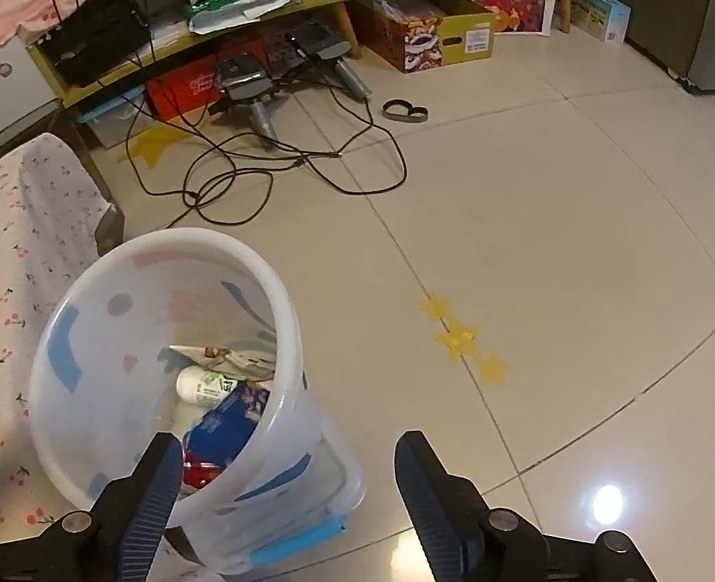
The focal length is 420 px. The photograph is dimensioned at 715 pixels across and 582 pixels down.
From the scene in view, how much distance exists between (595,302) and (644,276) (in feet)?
0.43

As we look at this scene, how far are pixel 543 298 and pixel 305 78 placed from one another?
0.68 m

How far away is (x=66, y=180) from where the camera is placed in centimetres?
44.1

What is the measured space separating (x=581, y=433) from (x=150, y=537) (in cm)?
53.5

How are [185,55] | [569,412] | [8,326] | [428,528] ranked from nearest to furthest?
1. [428,528]
2. [8,326]
3. [569,412]
4. [185,55]

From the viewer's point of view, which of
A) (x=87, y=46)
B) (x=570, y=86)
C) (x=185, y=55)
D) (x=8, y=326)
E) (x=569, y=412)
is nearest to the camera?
(x=8, y=326)

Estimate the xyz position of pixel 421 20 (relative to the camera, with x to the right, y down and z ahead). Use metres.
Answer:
(0.164, -0.598, 0.776)

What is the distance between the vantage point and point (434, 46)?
33.00 inches

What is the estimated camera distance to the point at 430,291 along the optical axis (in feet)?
1.90

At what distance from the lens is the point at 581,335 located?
533 mm

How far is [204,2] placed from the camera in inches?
26.01

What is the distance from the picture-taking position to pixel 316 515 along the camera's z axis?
322mm

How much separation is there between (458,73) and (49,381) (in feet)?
3.23

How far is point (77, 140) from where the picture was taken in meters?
0.61

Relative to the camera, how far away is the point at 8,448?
17.4 cm

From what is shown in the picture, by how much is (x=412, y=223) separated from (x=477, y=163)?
195 mm

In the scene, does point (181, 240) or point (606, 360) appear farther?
point (606, 360)

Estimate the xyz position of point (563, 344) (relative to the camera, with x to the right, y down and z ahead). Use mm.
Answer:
(291, 66, 528)

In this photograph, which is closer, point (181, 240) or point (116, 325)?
point (181, 240)

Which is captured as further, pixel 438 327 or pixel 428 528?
pixel 438 327

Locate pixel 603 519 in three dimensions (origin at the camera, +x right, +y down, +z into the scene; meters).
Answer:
(0.328, 0.272, 0.403)

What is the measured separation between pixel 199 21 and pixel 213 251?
25.88 inches

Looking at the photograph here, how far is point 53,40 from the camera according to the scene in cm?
52.5
